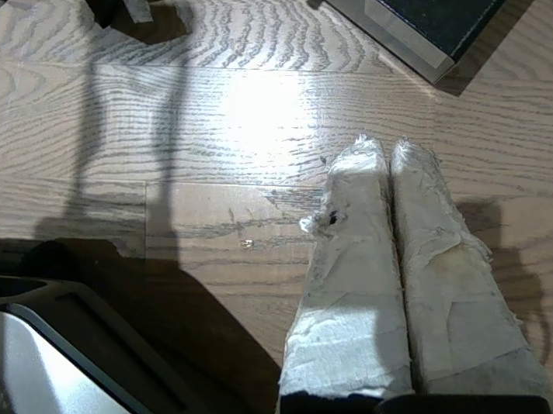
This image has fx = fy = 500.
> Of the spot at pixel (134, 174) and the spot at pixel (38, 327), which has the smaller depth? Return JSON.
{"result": "spot at pixel (38, 327)"}
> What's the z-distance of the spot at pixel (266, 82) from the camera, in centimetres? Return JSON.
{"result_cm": 57.2}
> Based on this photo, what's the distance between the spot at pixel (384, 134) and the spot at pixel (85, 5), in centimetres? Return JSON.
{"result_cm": 37.2}
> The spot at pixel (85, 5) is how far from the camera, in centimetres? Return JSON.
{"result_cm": 59.4}
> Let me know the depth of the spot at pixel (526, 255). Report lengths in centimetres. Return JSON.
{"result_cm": 54.4}
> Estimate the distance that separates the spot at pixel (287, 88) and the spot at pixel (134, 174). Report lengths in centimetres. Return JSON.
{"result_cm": 20.3}
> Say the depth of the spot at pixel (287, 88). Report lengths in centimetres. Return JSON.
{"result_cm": 56.9}
